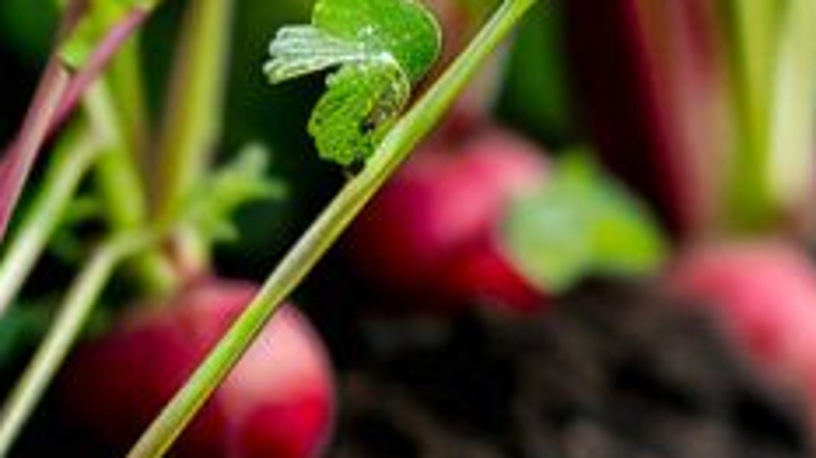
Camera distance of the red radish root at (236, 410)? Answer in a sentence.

That's 59.0 cm.

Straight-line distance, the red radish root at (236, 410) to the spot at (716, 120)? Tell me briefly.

Somewhere around 13.5 cm.

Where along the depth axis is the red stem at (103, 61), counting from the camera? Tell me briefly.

53.8 cm from the camera.

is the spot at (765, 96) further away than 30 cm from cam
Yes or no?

yes

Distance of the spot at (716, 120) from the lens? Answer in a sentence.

The spot at (716, 120) sits about 70.4 cm away.

